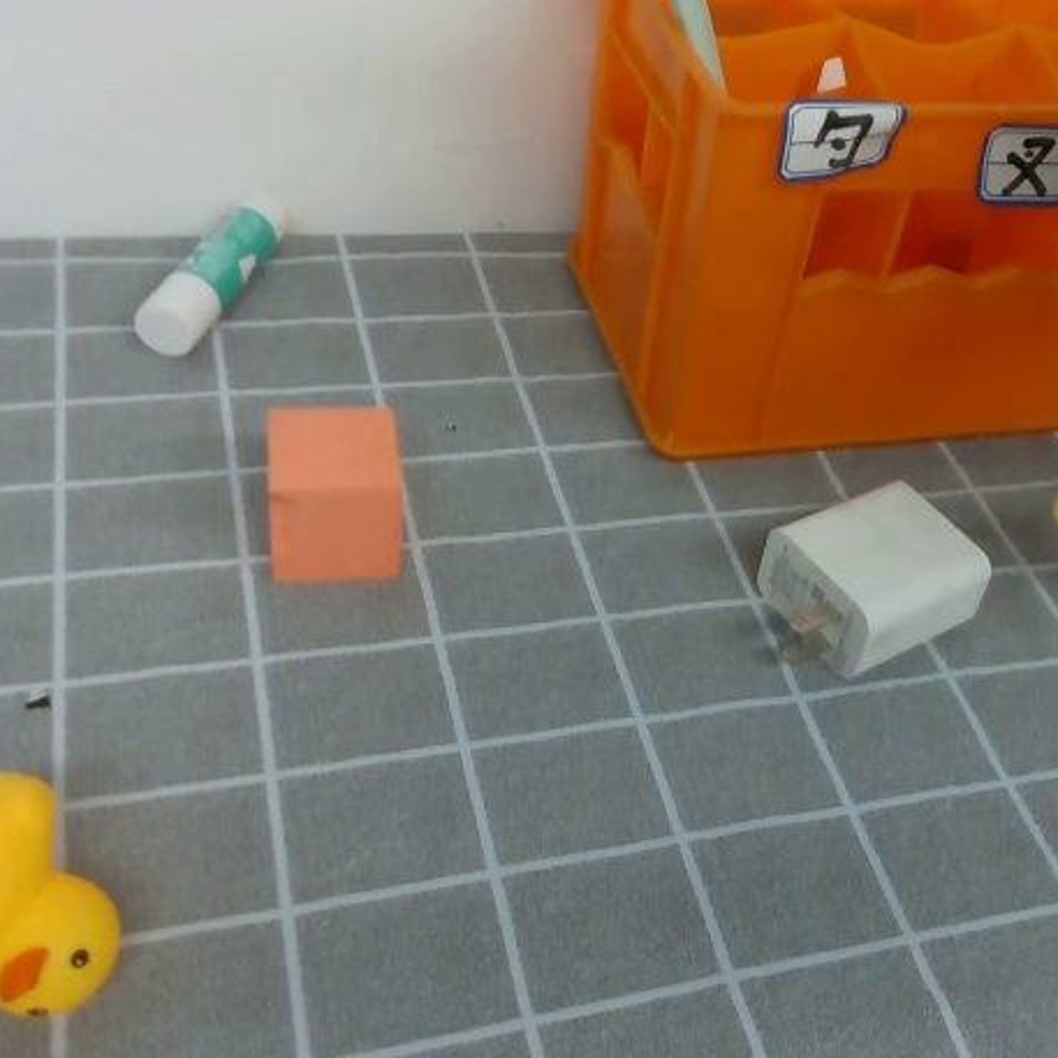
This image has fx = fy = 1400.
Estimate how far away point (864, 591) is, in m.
0.413
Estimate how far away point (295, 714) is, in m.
0.380
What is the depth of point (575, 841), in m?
0.364
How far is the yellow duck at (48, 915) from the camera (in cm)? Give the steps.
True size ≈ 4.7 cm
Edges: (48, 788), (48, 1015)
Size in the image = 1015 − 788 = 227 px
Distance = focal length × true size / size in the image = 1400 × 4.7 / 227 = 29.0 cm
